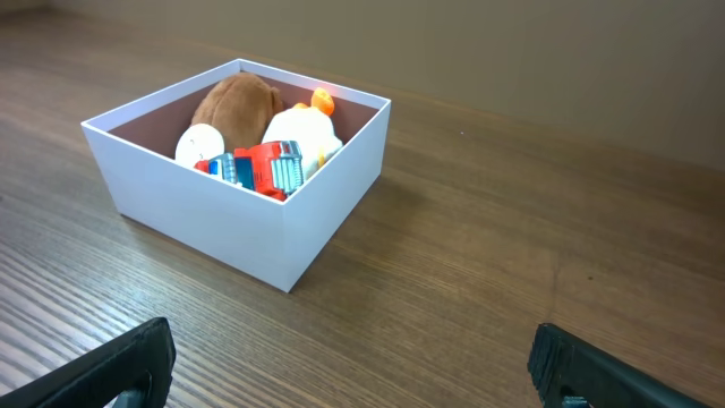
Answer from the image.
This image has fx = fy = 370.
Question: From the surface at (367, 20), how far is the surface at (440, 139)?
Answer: 24.0 centimeters.

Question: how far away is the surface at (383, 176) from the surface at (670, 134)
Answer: 41.9 centimeters.

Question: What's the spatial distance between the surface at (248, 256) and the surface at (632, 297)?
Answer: 32.7 centimeters.

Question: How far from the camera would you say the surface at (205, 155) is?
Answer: 32.1 centimeters.

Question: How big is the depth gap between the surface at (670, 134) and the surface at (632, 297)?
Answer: 19.0 centimeters.

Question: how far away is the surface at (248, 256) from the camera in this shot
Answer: 27.9 centimeters.

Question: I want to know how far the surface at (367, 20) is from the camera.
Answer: 58.2 centimeters.

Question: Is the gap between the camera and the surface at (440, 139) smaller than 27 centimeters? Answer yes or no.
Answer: No.

